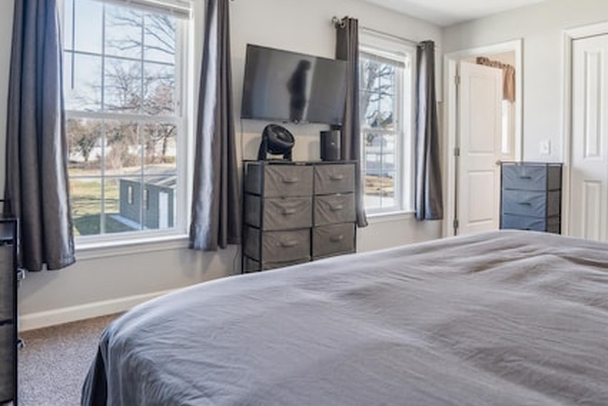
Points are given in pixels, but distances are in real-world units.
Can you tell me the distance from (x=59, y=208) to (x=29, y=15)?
1080mm

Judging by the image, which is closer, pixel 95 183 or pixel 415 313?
pixel 415 313

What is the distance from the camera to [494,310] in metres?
1.10

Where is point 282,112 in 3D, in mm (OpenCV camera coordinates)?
(-162, -733, 3517)

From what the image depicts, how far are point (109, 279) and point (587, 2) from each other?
14.6 feet

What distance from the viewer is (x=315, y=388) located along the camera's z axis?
30.4 inches

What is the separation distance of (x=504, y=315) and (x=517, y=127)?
3.78 meters

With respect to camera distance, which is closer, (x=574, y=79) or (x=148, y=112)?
(x=148, y=112)

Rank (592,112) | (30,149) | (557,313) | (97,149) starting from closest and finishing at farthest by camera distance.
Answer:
(557,313) < (30,149) < (97,149) < (592,112)

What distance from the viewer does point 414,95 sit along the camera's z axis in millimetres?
4650

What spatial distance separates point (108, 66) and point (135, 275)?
1.41 meters

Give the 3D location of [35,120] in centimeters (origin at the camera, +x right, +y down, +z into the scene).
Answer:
(-148, -47, 257)

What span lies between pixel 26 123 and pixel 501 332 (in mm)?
2604

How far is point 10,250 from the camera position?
1955mm

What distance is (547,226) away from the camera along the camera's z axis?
3.77 metres

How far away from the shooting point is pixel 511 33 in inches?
166

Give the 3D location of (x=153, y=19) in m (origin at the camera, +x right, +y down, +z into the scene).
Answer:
(-1.05, -1.30, 3.12)

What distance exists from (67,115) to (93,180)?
44 cm

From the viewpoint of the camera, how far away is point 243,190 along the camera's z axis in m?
3.44

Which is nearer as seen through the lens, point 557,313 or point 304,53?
point 557,313

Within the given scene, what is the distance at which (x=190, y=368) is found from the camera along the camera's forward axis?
90cm

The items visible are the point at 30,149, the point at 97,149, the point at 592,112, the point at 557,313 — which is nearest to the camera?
the point at 557,313

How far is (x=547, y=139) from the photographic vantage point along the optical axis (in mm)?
4023
